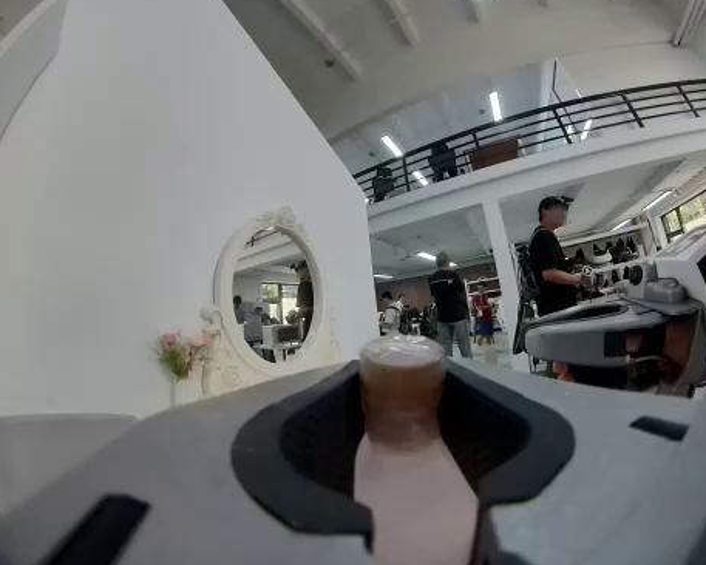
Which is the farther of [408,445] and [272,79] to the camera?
[272,79]

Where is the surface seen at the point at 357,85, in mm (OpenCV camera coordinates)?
(-50, -3803, 3616)

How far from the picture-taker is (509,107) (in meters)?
3.468

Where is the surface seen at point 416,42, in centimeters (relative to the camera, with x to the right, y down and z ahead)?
(95.7, -426.2, 275.8)

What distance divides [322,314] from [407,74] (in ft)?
15.179

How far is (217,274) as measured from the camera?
31.62 inches

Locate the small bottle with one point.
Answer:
(403,471)

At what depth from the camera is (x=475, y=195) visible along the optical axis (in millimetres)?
2832

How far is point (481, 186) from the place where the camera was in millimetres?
2772

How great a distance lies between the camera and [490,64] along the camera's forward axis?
2.604 meters

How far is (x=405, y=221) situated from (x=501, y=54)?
11.996 ft

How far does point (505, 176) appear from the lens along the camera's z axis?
2.554 m

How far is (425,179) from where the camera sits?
11.567ft

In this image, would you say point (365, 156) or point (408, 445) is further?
point (365, 156)

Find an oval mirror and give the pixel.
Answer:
(272, 289)

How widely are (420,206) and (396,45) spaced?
3.144 metres

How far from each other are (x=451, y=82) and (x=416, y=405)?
5044 millimetres

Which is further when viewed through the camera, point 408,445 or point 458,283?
point 458,283

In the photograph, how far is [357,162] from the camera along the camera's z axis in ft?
17.595
